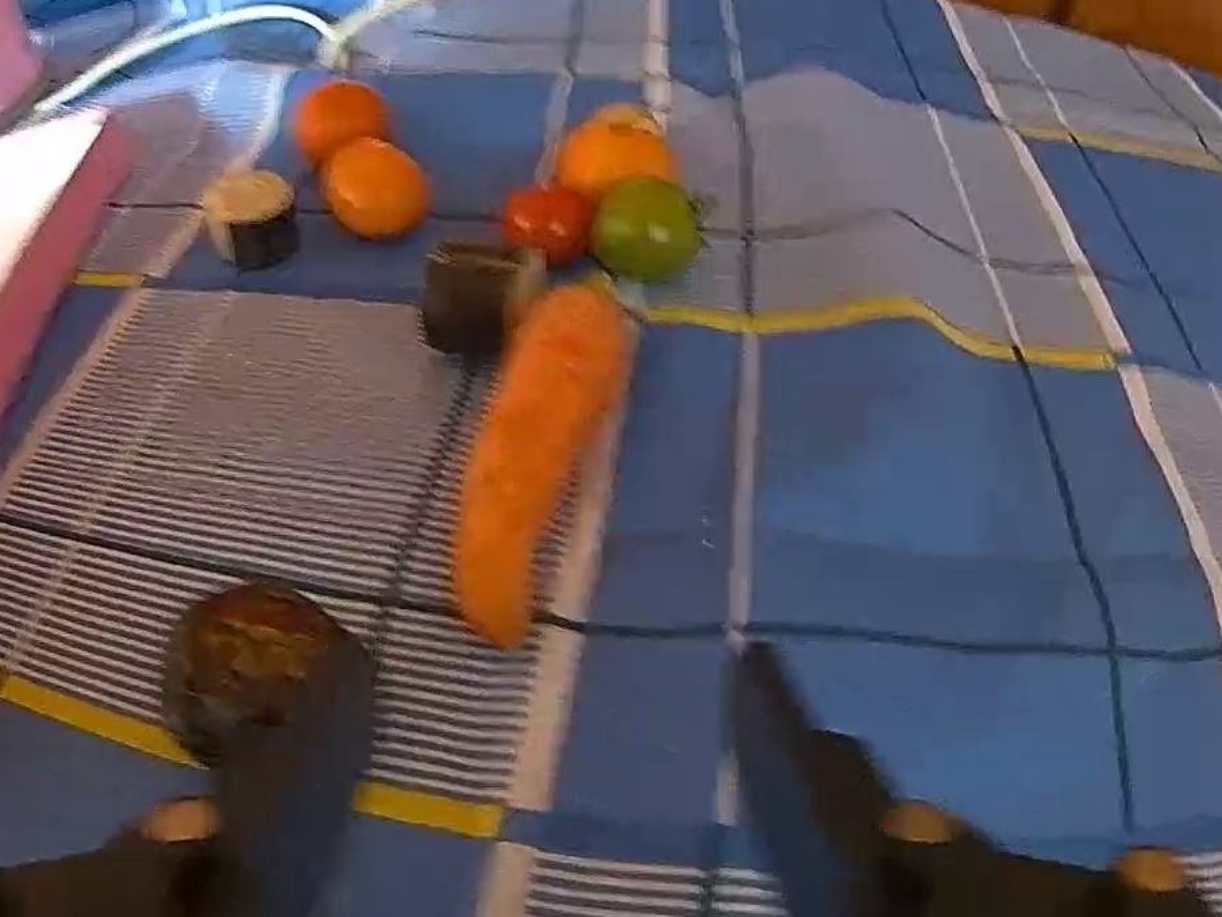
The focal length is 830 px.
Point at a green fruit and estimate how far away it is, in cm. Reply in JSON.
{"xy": [644, 226], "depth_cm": 24.8}
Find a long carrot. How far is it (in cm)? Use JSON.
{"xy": [540, 449], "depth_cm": 19.4}
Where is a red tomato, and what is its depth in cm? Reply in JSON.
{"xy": [547, 219], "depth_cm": 26.0}
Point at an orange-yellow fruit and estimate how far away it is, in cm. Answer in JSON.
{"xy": [617, 155], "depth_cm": 26.7}
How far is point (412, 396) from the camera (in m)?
0.233
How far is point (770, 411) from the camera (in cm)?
22.1
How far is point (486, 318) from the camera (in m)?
0.227
